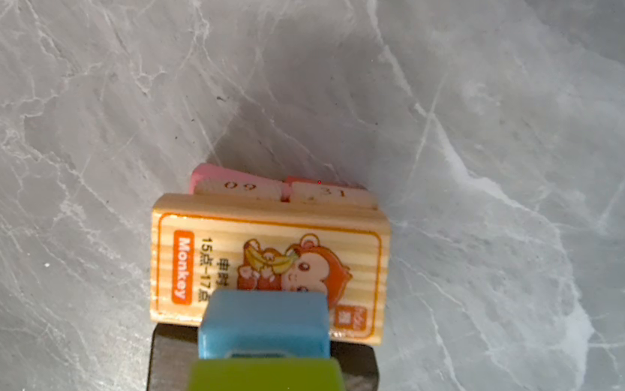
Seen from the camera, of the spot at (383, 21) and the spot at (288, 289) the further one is the spot at (383, 21).
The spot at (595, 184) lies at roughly 0.186 meters from the camera.
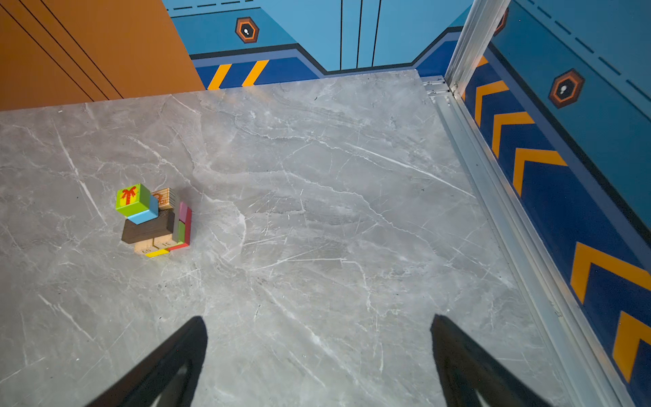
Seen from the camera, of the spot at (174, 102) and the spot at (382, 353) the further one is the spot at (174, 102).
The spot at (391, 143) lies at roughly 0.426 meters from the camera.
